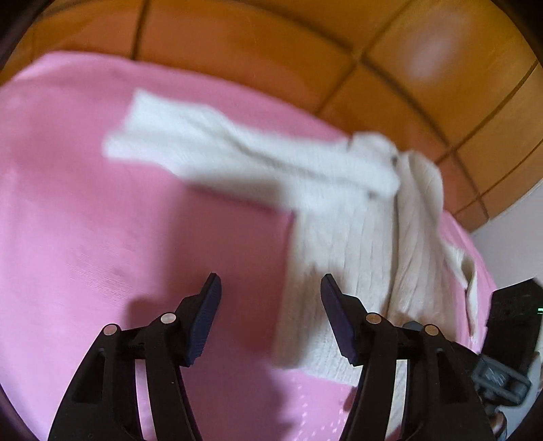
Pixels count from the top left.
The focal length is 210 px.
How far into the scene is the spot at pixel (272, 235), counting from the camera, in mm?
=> Roughly 158 millimeters
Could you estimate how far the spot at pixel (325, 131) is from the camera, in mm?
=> Roughly 335 millimeters
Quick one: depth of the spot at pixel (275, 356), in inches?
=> Roughly 4.5 inches
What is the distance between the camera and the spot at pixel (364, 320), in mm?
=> Roughly 74 millimeters
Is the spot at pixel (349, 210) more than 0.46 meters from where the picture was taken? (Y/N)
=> N
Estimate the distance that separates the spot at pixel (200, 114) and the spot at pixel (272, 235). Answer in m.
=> Roughly 0.136 meters
